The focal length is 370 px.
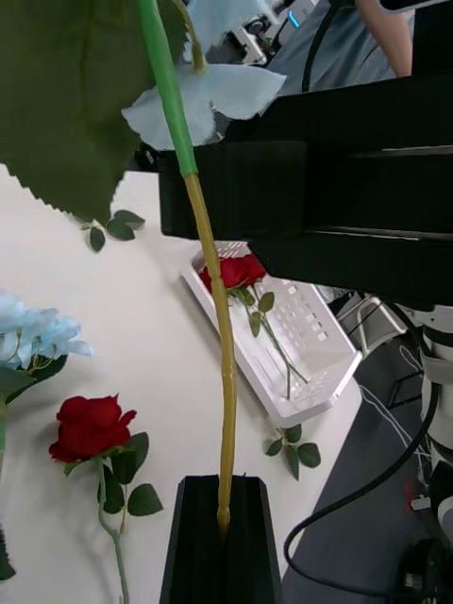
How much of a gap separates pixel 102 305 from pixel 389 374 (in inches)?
127.55

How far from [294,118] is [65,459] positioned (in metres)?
0.39

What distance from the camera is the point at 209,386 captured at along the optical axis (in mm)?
607

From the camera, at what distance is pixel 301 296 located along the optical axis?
84.1 cm

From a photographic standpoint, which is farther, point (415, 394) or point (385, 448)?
point (415, 394)

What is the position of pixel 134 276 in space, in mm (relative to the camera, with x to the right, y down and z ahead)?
(-150, -43, 617)

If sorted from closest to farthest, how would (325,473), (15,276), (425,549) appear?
(15,276)
(325,473)
(425,549)

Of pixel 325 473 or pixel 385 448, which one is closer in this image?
pixel 325 473

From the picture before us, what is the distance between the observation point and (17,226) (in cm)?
50.8

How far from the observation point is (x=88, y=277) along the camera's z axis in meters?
0.55

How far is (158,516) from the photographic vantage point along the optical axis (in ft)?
1.44

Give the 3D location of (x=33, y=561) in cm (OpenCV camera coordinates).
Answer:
(-17.6, 24.0, 33.8)

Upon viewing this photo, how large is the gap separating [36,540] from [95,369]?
0.19 m

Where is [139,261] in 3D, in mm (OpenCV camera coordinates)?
(-148, -70, 644)

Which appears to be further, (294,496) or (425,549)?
(425,549)

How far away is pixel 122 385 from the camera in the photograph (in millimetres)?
497

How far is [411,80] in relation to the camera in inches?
3.77

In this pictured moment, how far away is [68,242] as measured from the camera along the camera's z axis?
1.825ft

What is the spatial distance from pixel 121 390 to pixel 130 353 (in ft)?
0.20

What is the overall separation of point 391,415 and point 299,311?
98.52 inches

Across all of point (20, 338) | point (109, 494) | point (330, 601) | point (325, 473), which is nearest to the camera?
point (20, 338)

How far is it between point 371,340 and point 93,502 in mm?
1692

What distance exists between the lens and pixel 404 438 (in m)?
2.88
